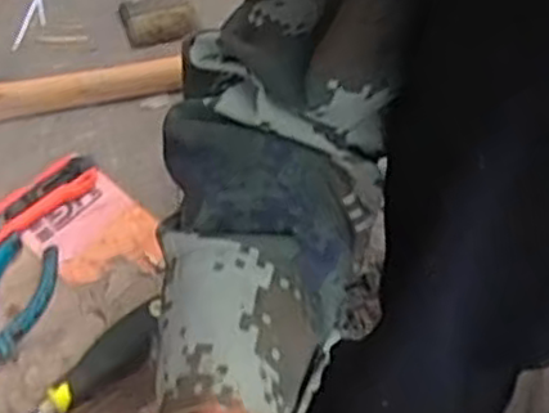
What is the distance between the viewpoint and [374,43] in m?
0.344

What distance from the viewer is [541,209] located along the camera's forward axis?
31.5 cm

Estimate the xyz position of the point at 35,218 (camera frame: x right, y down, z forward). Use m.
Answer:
(-0.196, 0.010, 0.682)

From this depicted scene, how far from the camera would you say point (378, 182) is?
0.406 metres

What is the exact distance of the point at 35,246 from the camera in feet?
2.236

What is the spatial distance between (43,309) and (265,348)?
358 millimetres

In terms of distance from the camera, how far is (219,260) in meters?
0.352

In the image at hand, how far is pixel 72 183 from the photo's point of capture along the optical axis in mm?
696

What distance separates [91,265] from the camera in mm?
678

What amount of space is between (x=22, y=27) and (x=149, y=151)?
7.78 inches

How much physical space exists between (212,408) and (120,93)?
1.640 ft

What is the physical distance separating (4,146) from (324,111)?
0.460 meters

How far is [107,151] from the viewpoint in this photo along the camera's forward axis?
0.748 meters

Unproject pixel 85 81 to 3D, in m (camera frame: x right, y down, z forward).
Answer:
(-0.171, -0.113, 0.749)

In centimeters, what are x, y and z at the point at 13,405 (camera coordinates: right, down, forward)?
(-18.5, 14.0, 60.4)

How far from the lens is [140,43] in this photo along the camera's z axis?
32.19 inches
